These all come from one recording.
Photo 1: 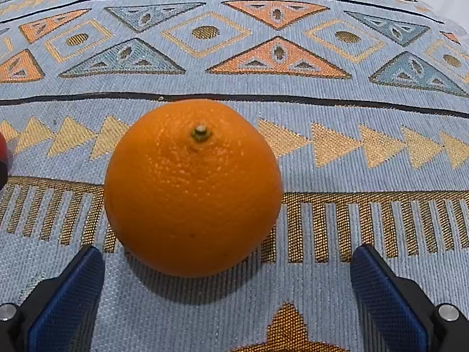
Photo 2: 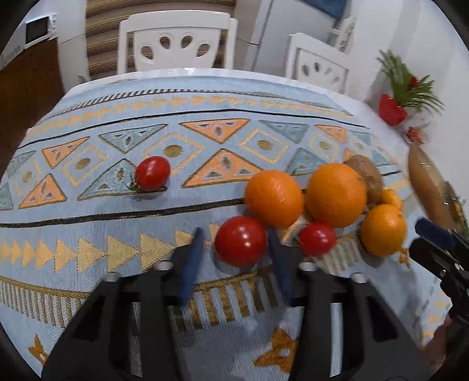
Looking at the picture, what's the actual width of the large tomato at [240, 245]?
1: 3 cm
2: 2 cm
1

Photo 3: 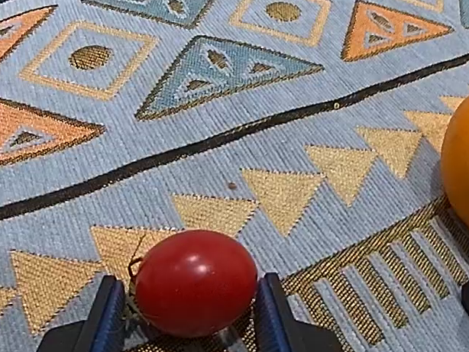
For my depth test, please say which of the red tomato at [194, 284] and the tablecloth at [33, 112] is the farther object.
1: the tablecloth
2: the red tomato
1

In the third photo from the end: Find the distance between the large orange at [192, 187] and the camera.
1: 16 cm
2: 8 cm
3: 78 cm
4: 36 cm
2

